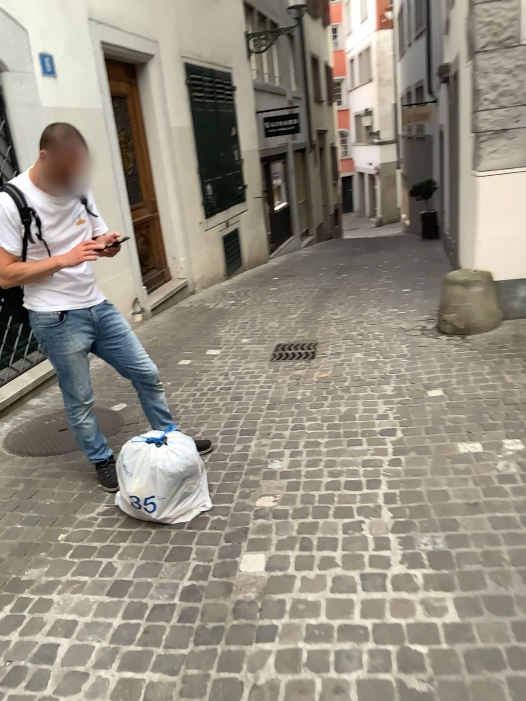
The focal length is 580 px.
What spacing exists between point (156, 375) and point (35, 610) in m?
1.21

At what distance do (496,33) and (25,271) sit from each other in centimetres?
381

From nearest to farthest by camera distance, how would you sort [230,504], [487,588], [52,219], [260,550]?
[487,588] → [260,550] → [52,219] → [230,504]

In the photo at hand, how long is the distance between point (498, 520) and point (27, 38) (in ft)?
15.1

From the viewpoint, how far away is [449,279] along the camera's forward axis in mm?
4594

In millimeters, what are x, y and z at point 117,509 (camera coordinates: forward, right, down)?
(2703, -680, 748)

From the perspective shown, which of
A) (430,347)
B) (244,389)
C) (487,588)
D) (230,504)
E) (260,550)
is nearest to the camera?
(487,588)

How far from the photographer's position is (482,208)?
4.49 m

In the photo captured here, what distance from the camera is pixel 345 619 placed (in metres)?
1.92

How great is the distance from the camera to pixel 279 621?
1950 millimetres

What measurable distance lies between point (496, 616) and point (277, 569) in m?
0.78

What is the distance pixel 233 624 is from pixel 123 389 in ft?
8.34

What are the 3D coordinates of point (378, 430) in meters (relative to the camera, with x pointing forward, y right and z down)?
(3.20, 0.63, 0.45)

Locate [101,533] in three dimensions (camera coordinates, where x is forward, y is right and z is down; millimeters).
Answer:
(2551, -713, 814)

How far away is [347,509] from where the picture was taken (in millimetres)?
2520

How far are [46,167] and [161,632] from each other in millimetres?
1831

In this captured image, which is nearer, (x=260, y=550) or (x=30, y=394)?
(x=260, y=550)

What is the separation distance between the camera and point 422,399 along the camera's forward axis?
3504 millimetres

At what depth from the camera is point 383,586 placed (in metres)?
2.04

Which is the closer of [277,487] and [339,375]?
[277,487]

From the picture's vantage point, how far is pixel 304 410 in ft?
11.8

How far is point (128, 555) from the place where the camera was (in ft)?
7.83

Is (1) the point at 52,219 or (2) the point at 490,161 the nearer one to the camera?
(1) the point at 52,219
